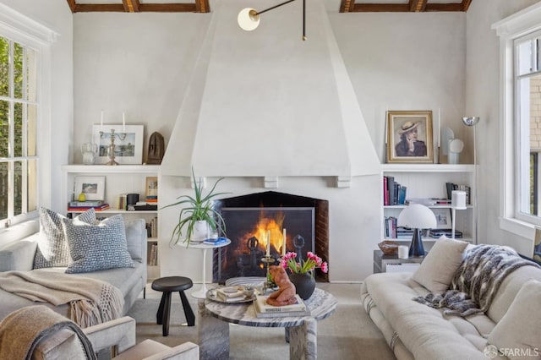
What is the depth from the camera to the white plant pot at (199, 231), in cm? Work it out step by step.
Opposite edges: (201, 220), (200, 241)
Physical size across the line of sight ≈ 19.7 cm
Size in the image = √((201 − 200)² + (241 − 220)²) = 21 px
Focal length ≈ 500 px
Distance = focal length × physical size ÷ size in the image = 500 × 19.7 ÷ 21 = 469.0 cm
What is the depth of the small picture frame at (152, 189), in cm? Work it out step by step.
Opposite edges: (151, 176), (151, 198)
Physical size across the line of sight ≈ 24.7 cm
Size in the image = 198 − 176 = 22 px
Distance = focal length × physical size ÷ size in the image = 500 × 24.7 ÷ 22 = 561.4 cm
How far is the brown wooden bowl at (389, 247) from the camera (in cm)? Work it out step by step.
Opposite edges: (377, 245), (398, 245)
Physical size across the line of sight ≈ 19.5 cm
Size in the image = 398 − 377 = 21 px
Distance = focal length × physical size ÷ size in the image = 500 × 19.5 ÷ 21 = 464.3 cm
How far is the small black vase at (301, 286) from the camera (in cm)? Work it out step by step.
Opposite edges: (304, 273), (304, 300)
Physical size across the line of sight ≈ 18.0 cm
Size in the image = 300 − 273 = 27 px
Distance = focal length × physical size ÷ size in the image = 500 × 18.0 ÷ 27 = 333.3 cm
